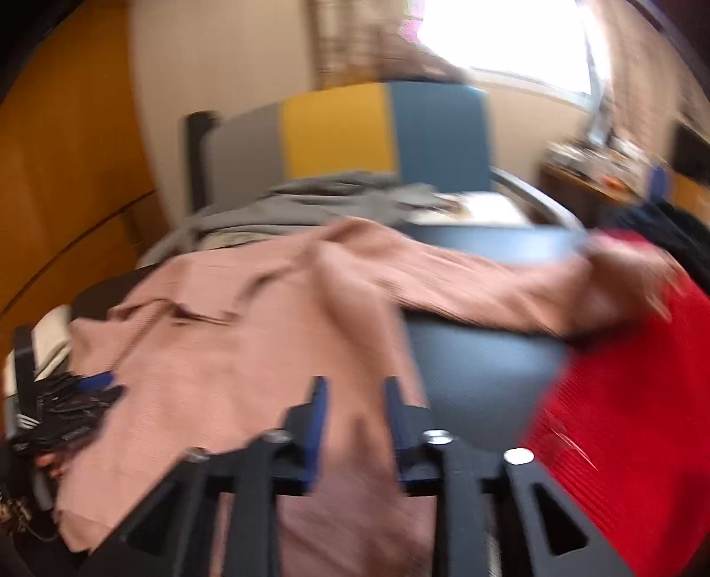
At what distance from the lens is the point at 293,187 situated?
2.705 ft

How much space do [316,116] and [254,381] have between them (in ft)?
3.065

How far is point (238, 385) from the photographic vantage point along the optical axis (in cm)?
20.7

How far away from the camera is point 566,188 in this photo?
2.816 feet

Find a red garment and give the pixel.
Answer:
[629,421]

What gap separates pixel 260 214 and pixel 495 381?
2.594 feet

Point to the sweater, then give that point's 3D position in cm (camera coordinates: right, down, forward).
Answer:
(249, 355), at (-9.5, 4.1, 23.3)

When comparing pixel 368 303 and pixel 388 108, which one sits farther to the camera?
pixel 388 108

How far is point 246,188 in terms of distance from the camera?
3.006 feet

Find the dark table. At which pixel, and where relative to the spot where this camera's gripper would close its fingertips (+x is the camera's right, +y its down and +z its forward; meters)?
(479, 363), offset (0.106, 0.010, 0.084)

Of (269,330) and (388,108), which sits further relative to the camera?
(388,108)

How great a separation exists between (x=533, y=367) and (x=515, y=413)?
0.052 m

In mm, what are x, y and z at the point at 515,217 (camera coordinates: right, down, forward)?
(446, -255, 634)

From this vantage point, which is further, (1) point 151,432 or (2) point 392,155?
(2) point 392,155

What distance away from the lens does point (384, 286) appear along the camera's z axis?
10.89 inches

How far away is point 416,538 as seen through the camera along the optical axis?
10.7cm

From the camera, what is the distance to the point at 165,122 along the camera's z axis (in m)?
0.912

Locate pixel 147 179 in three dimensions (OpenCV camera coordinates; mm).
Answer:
(-1119, -702, 1037)

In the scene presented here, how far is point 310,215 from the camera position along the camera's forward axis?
734 millimetres

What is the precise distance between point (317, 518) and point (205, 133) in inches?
52.91
